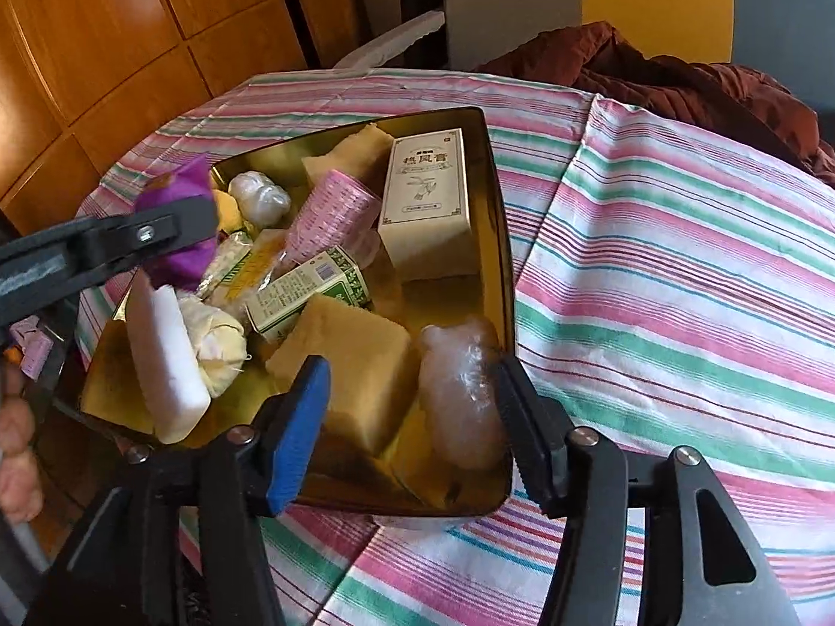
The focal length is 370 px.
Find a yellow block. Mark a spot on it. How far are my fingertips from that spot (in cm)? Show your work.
Where the fingertips would meet: at (413, 368), depth ≈ 12.9 cm
Yellow block: at (353, 373), depth ≈ 16.1 cm
Forward = object depth - fingertip depth = 16.1 - 12.9 = 3.2 cm
Right of the fingertips ≈ -2.7 cm
Down from the fingertips ≈ 1.1 cm
Distance = sqrt(forward^2 + right^2 + down^2) = sqrt(3.2^2 + (-2.7)^2 + 1.1^2) = 4.3 cm
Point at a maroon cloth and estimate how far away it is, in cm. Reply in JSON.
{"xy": [683, 84], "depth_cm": 36.3}
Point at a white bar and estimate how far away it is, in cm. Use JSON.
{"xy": [165, 361], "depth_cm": 15.2}
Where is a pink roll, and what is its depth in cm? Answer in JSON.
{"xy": [334, 212], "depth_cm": 23.2}
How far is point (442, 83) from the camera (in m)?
0.445
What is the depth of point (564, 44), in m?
0.445
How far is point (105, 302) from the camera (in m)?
0.317
